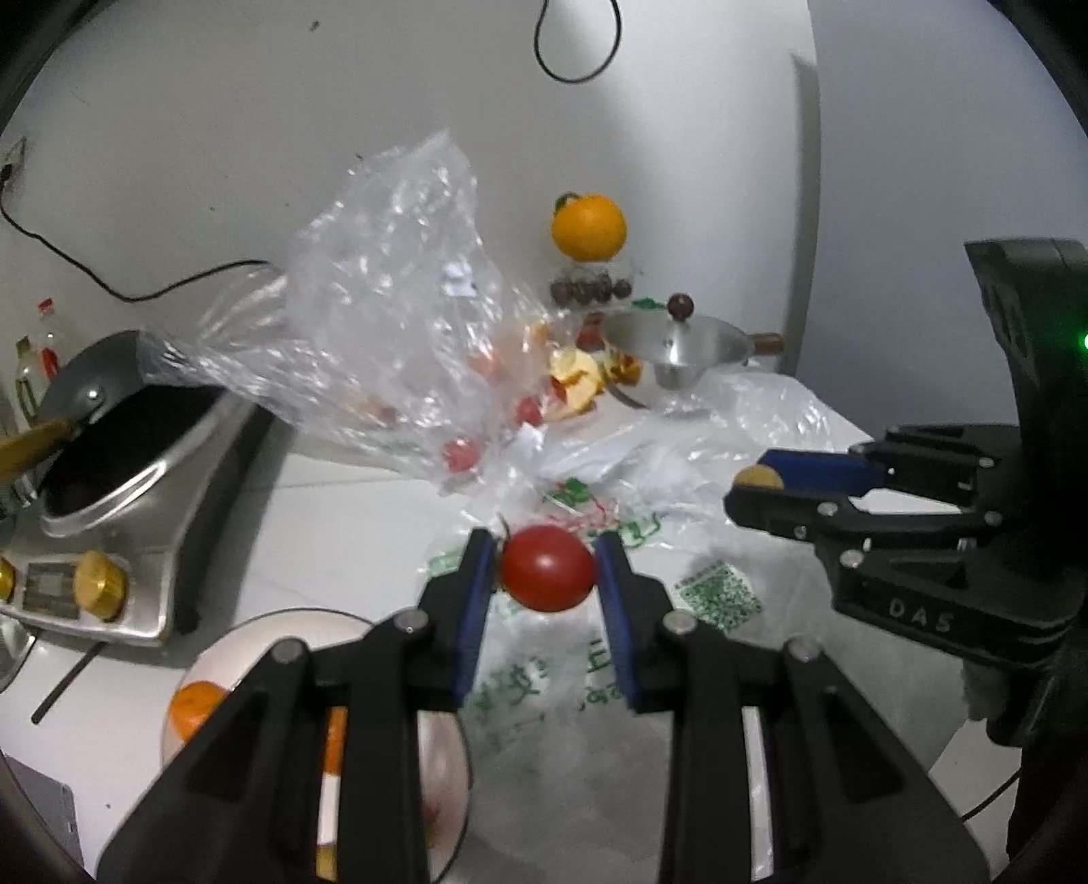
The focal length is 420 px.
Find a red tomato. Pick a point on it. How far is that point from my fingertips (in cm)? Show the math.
Where the fingertips would meet: pixel (540, 547), depth ≈ 13.1 cm
Red tomato: pixel (549, 568), depth ≈ 11.0 cm
Ahead = object depth - fingertip depth = 11.0 - 13.1 = -2.1 cm
Right of the fingertips ≈ 0.3 cm
Down from the fingertips ≈ 0.0 cm
Straight-line distance = √(ahead² + right² + down²) = √((-2.1)² + 0.3² + 0.0²) = 2.1 cm
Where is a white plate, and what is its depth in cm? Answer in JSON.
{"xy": [271, 628], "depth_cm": 18.2}
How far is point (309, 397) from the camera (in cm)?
32.5
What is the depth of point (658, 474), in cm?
27.6
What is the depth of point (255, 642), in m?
0.175
